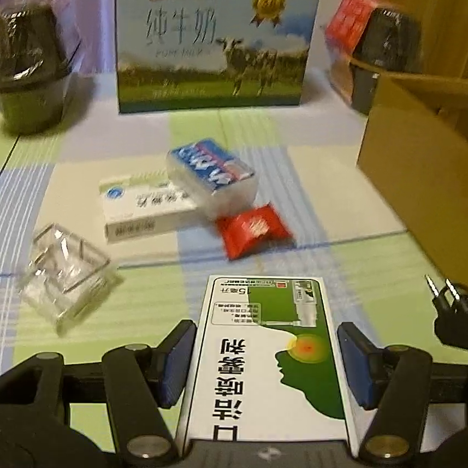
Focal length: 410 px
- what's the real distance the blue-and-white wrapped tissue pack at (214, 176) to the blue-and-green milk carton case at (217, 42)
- It's about 25.3 cm.
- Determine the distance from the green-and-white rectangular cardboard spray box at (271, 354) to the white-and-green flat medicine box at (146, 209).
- Just about 27.5 cm.
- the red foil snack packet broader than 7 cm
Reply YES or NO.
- NO
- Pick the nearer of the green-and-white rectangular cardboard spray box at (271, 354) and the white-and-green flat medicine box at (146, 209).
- Pretty sure it's the green-and-white rectangular cardboard spray box.
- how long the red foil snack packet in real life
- My estimate is 5.9 cm.
